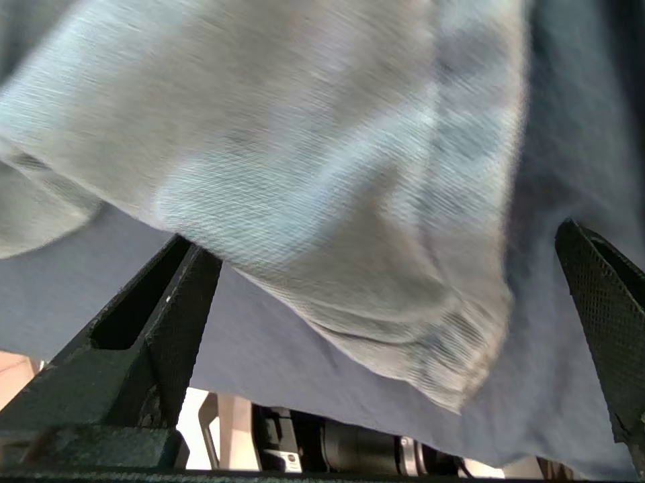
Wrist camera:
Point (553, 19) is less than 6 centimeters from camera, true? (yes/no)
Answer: No.
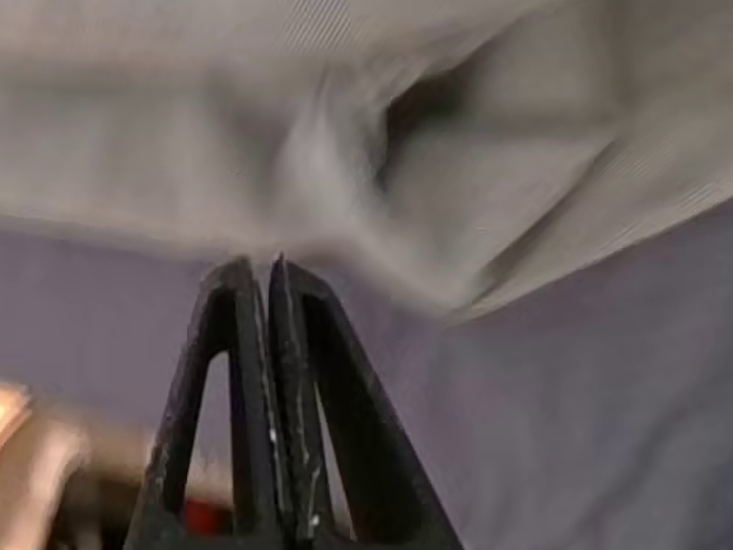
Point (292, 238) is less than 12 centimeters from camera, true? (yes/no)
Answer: No.
